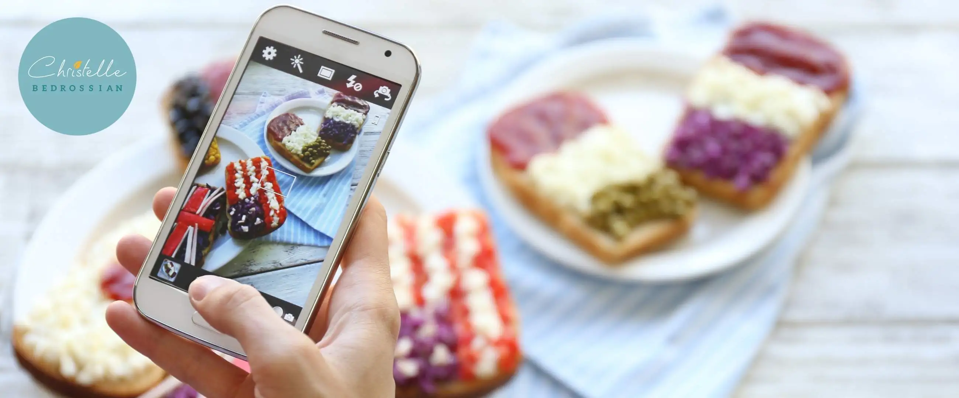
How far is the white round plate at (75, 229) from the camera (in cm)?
68.7
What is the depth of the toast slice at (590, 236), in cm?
72.9
